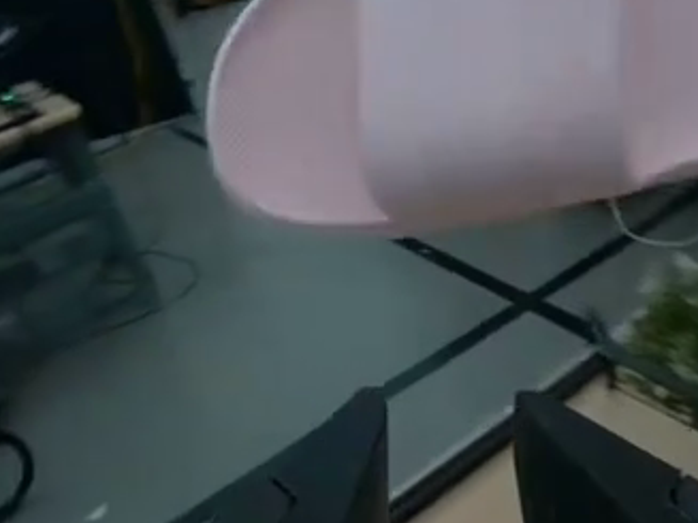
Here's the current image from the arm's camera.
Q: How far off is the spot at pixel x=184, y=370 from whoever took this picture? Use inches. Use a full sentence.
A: Measured from the camera, the spot at pixel x=184, y=370 is 97.1 inches away.
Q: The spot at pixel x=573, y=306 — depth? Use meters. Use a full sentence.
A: The spot at pixel x=573, y=306 has a depth from the camera of 2.346 meters.
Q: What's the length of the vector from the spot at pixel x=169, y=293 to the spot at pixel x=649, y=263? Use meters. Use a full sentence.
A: The distance from the spot at pixel x=169, y=293 to the spot at pixel x=649, y=263 is 1.928 meters.
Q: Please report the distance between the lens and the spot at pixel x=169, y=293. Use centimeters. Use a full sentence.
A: The spot at pixel x=169, y=293 is at a depth of 297.1 centimeters.
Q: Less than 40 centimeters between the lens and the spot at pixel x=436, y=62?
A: yes
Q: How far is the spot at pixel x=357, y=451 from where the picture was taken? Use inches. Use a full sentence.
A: The spot at pixel x=357, y=451 sits 3.2 inches from the camera.
